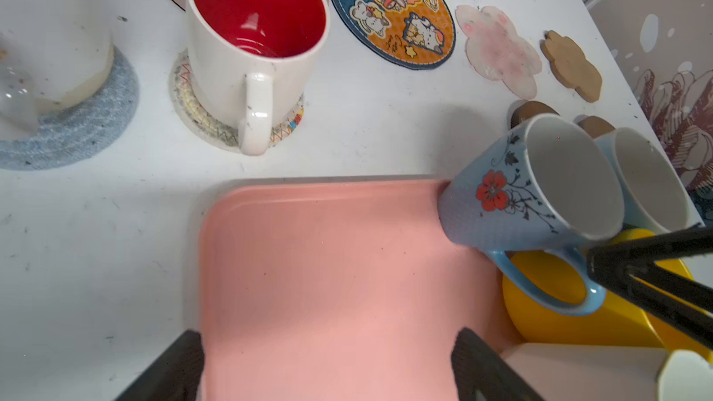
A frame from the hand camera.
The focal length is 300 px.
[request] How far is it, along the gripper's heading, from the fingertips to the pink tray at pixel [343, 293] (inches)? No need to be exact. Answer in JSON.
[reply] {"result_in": 4}
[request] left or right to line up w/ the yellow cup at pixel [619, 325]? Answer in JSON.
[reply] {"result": "right"}
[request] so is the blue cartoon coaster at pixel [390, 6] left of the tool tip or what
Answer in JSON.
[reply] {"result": false}
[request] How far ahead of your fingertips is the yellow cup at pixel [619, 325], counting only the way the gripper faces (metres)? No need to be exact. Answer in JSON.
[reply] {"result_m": 0.07}
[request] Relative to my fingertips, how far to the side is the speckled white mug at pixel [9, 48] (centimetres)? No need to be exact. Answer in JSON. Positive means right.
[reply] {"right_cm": -14}
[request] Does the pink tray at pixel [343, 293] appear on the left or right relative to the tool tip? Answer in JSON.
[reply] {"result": "right"}
